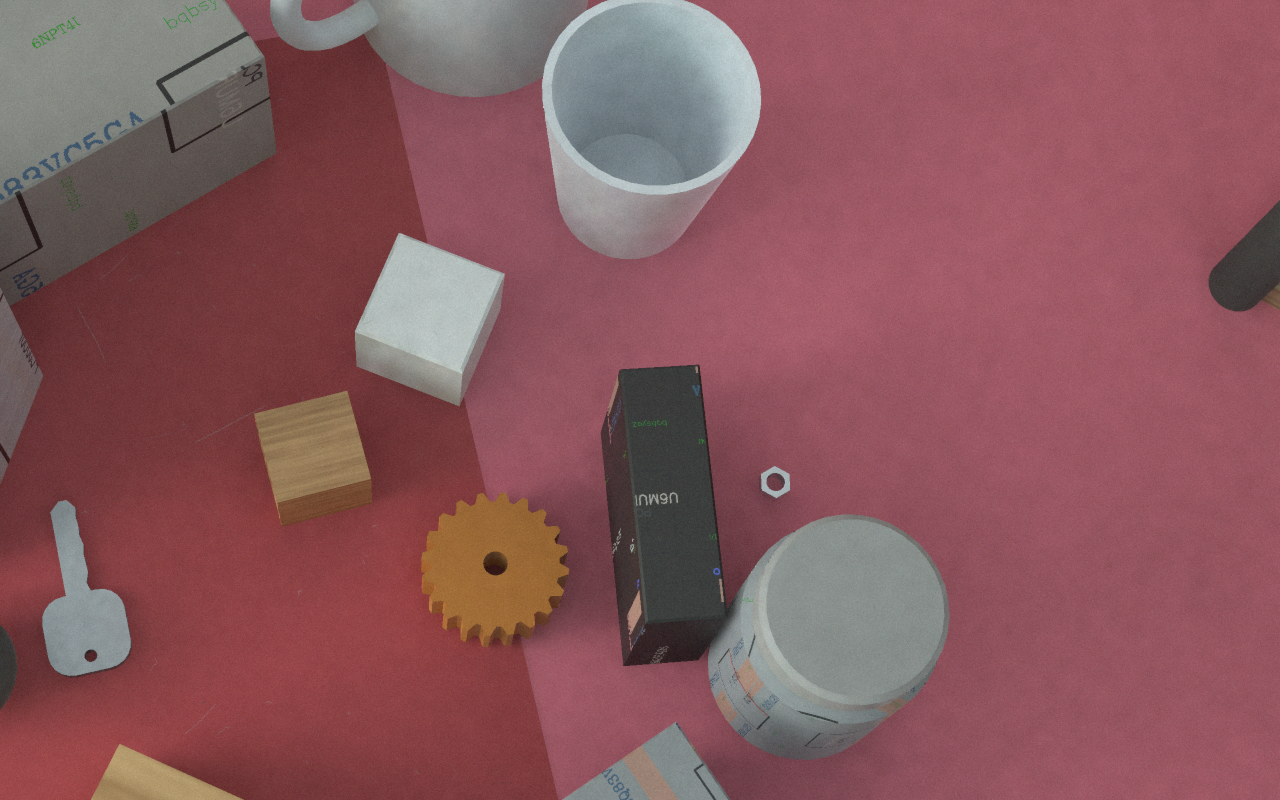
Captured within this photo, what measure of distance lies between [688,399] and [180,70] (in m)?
0.188

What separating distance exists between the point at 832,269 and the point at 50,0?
0.903ft

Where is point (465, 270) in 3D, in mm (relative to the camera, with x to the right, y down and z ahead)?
(-57, -42, 710)

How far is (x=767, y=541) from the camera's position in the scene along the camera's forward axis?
2.399 ft

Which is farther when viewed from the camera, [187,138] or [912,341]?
[912,341]

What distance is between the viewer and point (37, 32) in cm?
67.8

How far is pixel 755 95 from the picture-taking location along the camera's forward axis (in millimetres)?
691

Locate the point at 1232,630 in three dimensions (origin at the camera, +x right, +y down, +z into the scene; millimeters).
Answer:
(200, 78, 739)

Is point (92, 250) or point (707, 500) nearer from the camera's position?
point (707, 500)

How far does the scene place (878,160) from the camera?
30.65 inches

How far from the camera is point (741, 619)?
0.643 meters

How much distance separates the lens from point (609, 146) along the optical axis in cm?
76.5

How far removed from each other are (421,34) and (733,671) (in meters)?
0.237

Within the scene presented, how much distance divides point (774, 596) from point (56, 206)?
257mm

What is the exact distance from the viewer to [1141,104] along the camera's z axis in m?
0.796

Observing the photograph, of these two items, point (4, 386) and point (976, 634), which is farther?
point (976, 634)

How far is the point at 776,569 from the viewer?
2.060 feet

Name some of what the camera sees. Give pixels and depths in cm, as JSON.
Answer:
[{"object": "cup", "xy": [645, 120], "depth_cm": 75.8}, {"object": "cube", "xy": [314, 458], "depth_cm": 69.2}]
